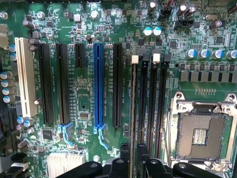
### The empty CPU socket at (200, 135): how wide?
approx. 0.047 m

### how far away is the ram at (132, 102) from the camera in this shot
approx. 0.179 m

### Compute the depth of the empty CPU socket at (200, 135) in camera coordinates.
approx. 0.183 m

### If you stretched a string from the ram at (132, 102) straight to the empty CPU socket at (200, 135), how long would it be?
approx. 0.087 m

